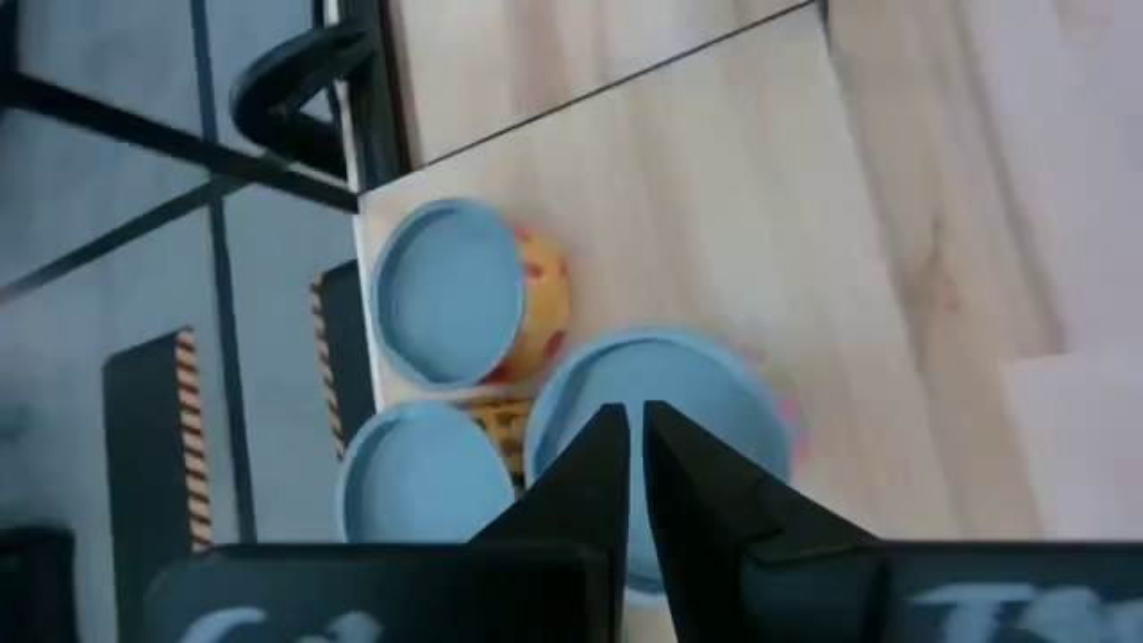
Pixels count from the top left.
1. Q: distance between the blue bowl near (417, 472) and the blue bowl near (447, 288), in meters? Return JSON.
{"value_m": 0.064}
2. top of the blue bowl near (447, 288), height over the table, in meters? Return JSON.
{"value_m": 0.030}
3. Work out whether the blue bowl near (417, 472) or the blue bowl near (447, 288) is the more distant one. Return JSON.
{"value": "blue bowl near (447, 288)"}
